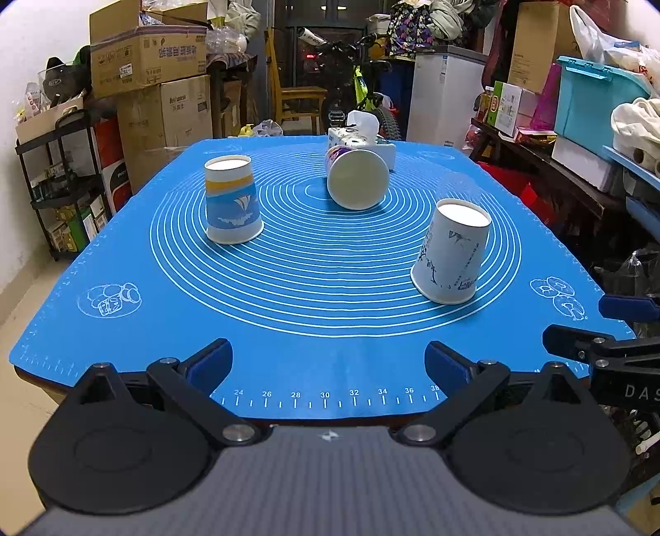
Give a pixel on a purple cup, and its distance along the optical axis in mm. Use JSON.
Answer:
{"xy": [357, 177], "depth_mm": 380}

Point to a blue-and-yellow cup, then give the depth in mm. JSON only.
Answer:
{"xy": [232, 200], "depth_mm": 305}

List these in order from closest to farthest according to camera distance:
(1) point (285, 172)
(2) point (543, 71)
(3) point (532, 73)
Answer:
1. (1) point (285, 172)
2. (2) point (543, 71)
3. (3) point (532, 73)

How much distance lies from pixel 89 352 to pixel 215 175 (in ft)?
0.69

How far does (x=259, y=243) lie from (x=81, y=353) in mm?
219

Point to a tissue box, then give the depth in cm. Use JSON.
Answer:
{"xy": [360, 141], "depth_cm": 50.1}

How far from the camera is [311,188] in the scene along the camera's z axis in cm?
45.0

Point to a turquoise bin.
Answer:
(598, 107)

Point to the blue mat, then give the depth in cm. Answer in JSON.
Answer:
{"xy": [330, 330], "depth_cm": 24.0}

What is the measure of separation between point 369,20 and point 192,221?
2.93 m

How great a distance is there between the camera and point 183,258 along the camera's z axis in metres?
0.30

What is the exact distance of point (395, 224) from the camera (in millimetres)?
379

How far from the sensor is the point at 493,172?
1.08 m

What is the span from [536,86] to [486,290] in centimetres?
108.1

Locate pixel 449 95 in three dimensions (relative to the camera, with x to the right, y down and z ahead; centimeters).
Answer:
(61.8, -90.7, 134.3)

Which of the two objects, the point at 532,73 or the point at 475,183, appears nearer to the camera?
the point at 475,183

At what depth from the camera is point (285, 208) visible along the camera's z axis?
15.84 inches

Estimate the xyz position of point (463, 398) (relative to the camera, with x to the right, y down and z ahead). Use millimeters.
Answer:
(35, 34, 71)

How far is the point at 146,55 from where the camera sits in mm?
695

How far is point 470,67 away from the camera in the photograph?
1216mm

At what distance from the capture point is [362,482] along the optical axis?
1.77 inches

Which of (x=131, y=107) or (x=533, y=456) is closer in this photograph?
(x=533, y=456)
